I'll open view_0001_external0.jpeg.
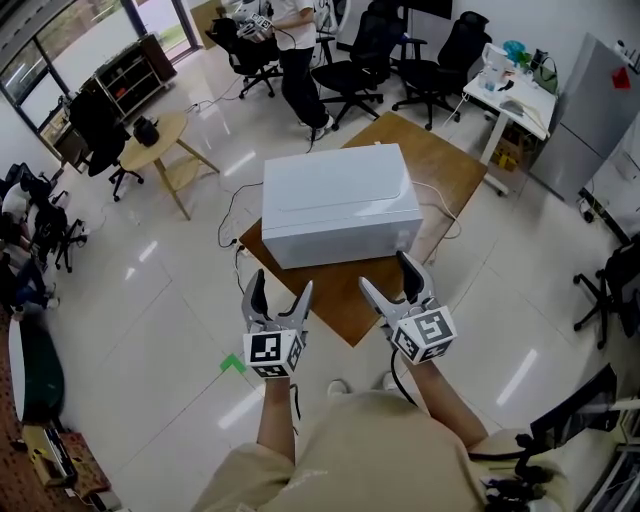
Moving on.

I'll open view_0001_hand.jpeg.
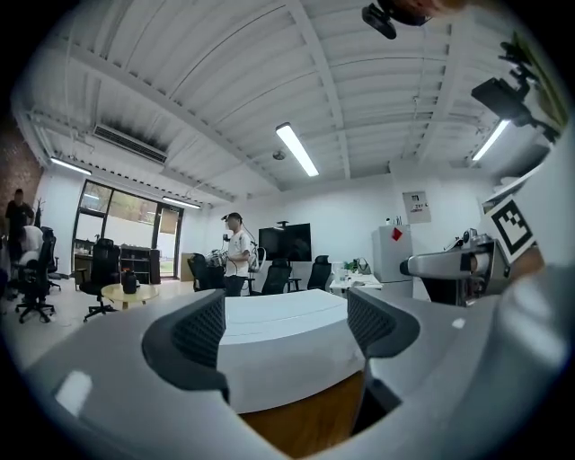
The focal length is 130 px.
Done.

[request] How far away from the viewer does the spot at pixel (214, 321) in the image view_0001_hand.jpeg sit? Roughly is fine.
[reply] 60 millimetres.
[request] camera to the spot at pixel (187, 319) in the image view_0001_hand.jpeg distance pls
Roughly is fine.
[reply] 43 millimetres.
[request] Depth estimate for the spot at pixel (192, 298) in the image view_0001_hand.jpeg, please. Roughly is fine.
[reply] 57 millimetres.
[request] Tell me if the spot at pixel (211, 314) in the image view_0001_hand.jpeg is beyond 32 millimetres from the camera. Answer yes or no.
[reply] Yes.
